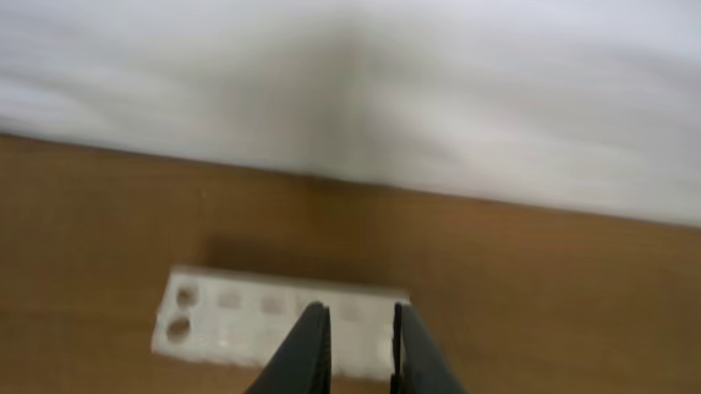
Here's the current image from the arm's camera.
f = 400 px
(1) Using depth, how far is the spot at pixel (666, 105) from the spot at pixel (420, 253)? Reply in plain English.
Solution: A straight line from the spot at pixel (666, 105) to the spot at pixel (420, 253) would be 24.1 centimetres long.
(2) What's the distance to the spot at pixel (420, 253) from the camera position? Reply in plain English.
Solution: The camera is separated from the spot at pixel (420, 253) by 41.1 centimetres.
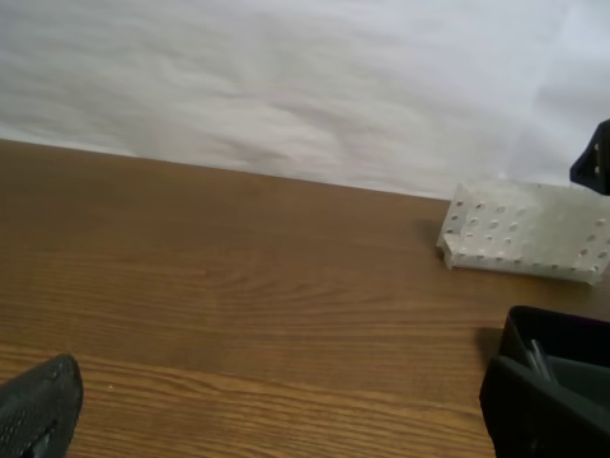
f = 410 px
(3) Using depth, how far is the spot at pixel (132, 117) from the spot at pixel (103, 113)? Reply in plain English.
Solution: A straight line from the spot at pixel (132, 117) to the spot at pixel (103, 113) would be 4.5 centimetres long.
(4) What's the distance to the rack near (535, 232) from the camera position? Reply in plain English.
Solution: The camera is separated from the rack near (535, 232) by 47.2 centimetres.
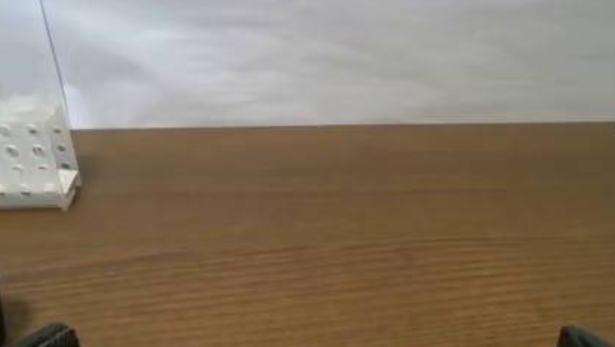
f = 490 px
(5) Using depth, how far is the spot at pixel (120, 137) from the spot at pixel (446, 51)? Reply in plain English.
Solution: A straight line from the spot at pixel (120, 137) to the spot at pixel (446, 51) would be 41.4 centimetres long.
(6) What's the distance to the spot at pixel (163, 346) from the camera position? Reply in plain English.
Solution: The camera is separated from the spot at pixel (163, 346) by 31.0 centimetres.
